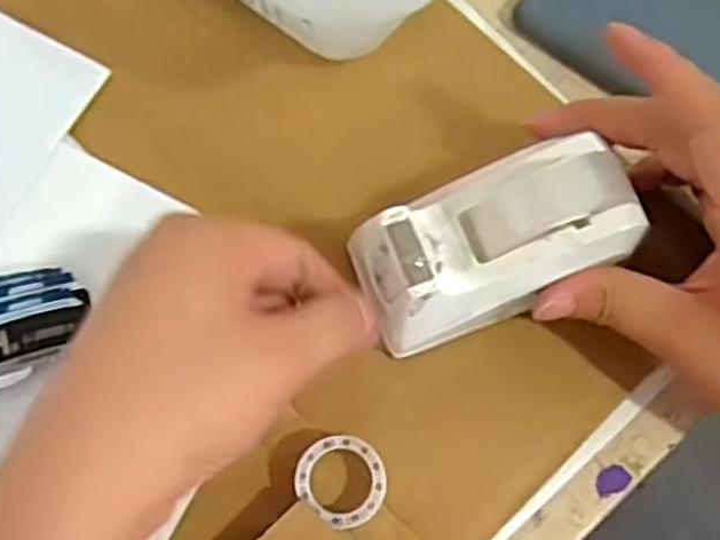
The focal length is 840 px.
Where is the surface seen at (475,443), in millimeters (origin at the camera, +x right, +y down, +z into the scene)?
(48, 72, 347)

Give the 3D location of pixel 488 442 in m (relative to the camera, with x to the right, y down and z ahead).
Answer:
(0.053, 0.072, 0.348)

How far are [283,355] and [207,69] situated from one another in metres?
0.179

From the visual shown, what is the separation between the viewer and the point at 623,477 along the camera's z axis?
34.7 cm

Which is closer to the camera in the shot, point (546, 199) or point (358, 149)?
point (546, 199)

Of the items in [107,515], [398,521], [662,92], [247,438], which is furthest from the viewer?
[398,521]

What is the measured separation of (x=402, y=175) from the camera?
0.378 metres

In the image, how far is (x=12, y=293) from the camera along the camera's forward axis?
1.146 feet

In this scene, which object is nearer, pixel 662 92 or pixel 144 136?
pixel 662 92

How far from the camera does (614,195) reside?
0.314 m

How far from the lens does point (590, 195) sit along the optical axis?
1.019 feet

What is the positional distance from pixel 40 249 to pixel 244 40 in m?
0.133

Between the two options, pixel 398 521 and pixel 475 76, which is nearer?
pixel 398 521

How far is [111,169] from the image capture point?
37.4 cm

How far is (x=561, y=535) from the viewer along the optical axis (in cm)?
34.0

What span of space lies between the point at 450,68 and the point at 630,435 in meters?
0.184

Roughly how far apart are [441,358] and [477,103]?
0.401 ft

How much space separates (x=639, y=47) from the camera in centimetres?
29.4

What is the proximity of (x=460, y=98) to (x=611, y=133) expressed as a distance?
0.088 m

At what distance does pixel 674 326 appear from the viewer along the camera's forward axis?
0.314 meters

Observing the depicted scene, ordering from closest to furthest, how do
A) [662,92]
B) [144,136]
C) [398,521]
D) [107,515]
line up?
[107,515]
[662,92]
[398,521]
[144,136]

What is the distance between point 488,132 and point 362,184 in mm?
63

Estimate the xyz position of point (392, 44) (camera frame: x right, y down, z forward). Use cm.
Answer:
(1.5, -10.6, 39.3)
